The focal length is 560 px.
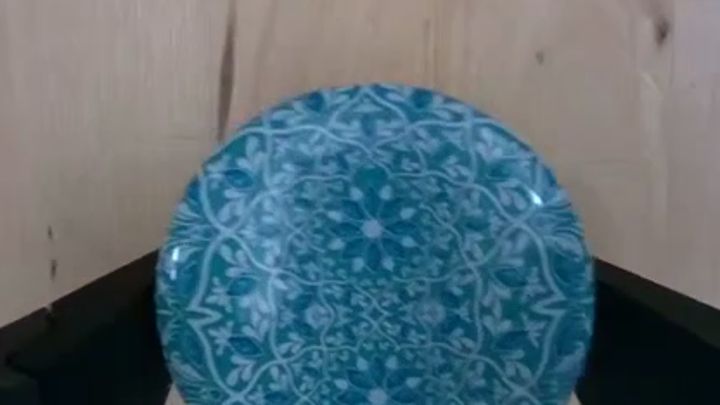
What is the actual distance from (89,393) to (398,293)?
0.139ft

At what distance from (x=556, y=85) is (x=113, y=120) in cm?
9.4

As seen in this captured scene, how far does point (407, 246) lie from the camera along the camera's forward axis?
8.1 centimetres

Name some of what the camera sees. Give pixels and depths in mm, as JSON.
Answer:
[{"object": "blue patterned tin", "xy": [379, 281], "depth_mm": 81}]

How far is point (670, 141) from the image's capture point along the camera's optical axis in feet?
0.40

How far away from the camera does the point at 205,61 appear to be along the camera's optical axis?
0.12 metres

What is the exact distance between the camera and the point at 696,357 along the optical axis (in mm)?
71

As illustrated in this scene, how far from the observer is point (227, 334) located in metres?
0.08

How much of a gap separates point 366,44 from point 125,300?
7.1 centimetres

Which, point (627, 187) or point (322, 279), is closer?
point (322, 279)

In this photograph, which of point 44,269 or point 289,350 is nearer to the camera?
point 289,350

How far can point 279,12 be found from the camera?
11.5 centimetres

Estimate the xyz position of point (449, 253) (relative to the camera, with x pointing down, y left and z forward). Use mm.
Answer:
(7, -12, 81)

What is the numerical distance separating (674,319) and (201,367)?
0.210ft

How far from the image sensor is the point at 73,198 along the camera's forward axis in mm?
116

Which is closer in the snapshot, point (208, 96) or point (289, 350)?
point (289, 350)

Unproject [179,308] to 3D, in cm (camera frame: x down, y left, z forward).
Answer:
(1.5, 2.6, 7.9)

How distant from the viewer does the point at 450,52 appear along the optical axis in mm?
118
